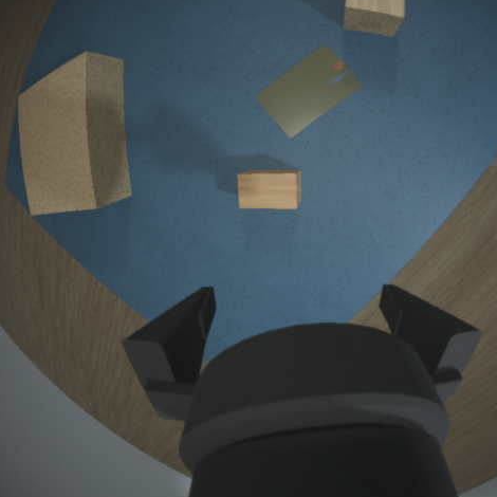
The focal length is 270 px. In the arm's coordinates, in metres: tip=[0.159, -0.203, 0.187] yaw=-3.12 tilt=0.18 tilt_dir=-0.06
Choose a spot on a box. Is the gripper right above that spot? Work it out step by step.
Box: at (75, 136)
Going straight down, the gripper lands at: (315, 222)
Gap right in the image ≈ -0.238 m
Gap up in the image ≈ 0.110 m
Image right, in the arm's axes = (cos(yaw), sin(yaw)) = (cos(-3.12), sin(-3.12)) = (-1.000, -0.022)
Image up, in the arm's axes = (-sin(yaw), cos(yaw)) = (0.022, -1.000)
Move = gap right * image right + gap up * image up = -0.238 * (-1.000, -0.022) + 0.110 * (0.022, -1.000) = (0.240, -0.105) m
Goal = tip + move = (0.159, -0.203) + (0.240, -0.105) = (0.399, -0.308) m
Length of the move = sqrt(0.240^2 + (-0.105)^2) = 0.262 m
Lined up (within 0.02 m)? 0.262 >= 0.02, so no
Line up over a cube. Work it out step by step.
Cube: at (374, 5)
Going straight down, the gripper lands at: (315, 222)
Gap right in the image ≈ 0.048 m
Gap up in the image ≈ 0.199 m
Image right, in the arm's axes = (cos(yaw), sin(yaw)) = (cos(-3.12), sin(-3.12)) = (-1.000, -0.022)
Image up, in the arm's axes = (-sin(yaw), cos(yaw)) = (0.022, -1.000)
Move = gap right * image right + gap up * image up = 0.048 * (-1.000, -0.022) + 0.199 * (0.022, -1.000) = (-0.044, -0.200) m
Goal = tip + move = (0.159, -0.203) + (-0.044, -0.200) = (0.115, -0.403) m
Length of the move = sqrt((-0.044)^2 + (-0.200)^2) = 0.205 m
Already lined up (within 0.02 m)? 0.205 >= 0.02, so no
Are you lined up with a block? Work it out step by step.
Block: at (270, 189)
Going straight down, the gripper lands at: (315, 222)
Gap right in the image ≈ -0.038 m
Gap up in the image ≈ 0.038 m
Image right, in the arm's axes = (cos(yaw), sin(yaw)) = (cos(-3.12), sin(-3.12)) = (-1.000, -0.022)
Image up, in the arm's axes = (-sin(yaw), cos(yaw)) = (0.022, -1.000)
Move = gap right * image right + gap up * image up = -0.038 * (-1.000, -0.022) + 0.038 * (0.022, -1.000) = (0.039, -0.037) m
Goal = tip + move = (0.159, -0.203) + (0.039, -0.037) = (0.198, -0.240) m
Length of the move = sqrt(0.039^2 + (-0.037)^2) = 0.054 m
Lined up (within 0.02 m)? 0.054 >= 0.02, so no
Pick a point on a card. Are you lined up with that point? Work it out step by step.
Card: at (308, 90)
Going straight down, the gripper lands at: (315, 222)
Gap right in the image ≈ -0.008 m
Gap up in the image ≈ 0.129 m
Image right, in the arm's axes = (cos(yaw), sin(yaw)) = (cos(-3.12), sin(-3.12)) = (-1.000, -0.022)
Image up, in the arm's axes = (-sin(yaw), cos(yaw)) = (0.022, -1.000)
Move = gap right * image right + gap up * image up = -0.008 * (-1.000, -0.022) + 0.129 * (0.022, -1.000) = (0.011, -0.129) m
Goal = tip + move = (0.159, -0.203) + (0.011, -0.129) = (0.170, -0.332) m
Length of the move = sqrt(0.011^2 + (-0.129)^2) = 0.129 m
Lined up (within 0.02 m)? 0.129 >= 0.02, so no
